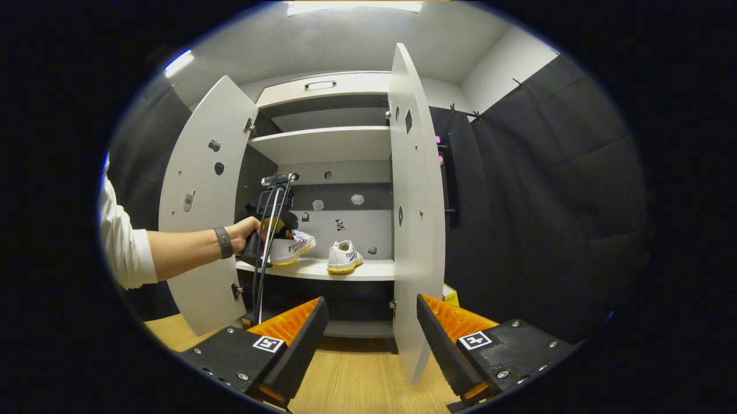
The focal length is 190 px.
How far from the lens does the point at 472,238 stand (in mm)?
818

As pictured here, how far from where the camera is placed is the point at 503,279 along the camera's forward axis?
2.214ft

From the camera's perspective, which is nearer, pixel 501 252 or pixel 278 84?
pixel 278 84

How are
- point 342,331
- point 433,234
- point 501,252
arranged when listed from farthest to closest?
point 501,252 → point 342,331 → point 433,234

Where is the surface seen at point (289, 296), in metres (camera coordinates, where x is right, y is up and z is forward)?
(-0.312, -0.377, 0.593)

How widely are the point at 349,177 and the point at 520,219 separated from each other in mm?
822

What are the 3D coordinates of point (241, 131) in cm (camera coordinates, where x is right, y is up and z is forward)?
(-42.0, 29.9, 43.7)

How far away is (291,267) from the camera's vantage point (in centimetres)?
49.1

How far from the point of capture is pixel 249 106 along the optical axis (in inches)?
17.28

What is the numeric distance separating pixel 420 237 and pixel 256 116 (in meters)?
0.715

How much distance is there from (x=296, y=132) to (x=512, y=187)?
38.19 inches

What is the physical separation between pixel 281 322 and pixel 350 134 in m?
0.575

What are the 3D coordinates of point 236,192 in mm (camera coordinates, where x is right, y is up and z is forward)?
(-420, 66, 464)

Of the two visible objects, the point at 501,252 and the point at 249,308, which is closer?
the point at 249,308

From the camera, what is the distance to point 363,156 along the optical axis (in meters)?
0.718

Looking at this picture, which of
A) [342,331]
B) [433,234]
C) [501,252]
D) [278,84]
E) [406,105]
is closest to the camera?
[433,234]

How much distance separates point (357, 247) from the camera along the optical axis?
71.8 cm

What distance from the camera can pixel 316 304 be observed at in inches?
5.07

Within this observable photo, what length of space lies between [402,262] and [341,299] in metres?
0.430

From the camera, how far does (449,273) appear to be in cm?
80.8

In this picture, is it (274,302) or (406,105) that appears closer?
(406,105)

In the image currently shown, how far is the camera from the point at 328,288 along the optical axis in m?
0.642

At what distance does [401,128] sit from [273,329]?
391mm
